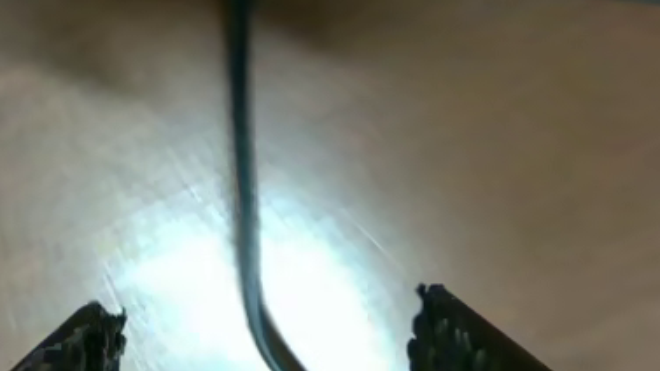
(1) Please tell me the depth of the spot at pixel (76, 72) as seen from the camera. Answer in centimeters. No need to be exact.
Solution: 13 cm
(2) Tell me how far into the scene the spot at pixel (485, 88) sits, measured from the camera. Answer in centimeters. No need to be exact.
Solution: 16 cm
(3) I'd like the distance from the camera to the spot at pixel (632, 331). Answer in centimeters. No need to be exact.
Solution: 20 cm
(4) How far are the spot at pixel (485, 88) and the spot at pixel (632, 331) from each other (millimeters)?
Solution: 97 mm
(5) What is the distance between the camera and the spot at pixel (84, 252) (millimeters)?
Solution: 149 mm
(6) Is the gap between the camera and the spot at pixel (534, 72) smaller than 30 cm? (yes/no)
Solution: yes
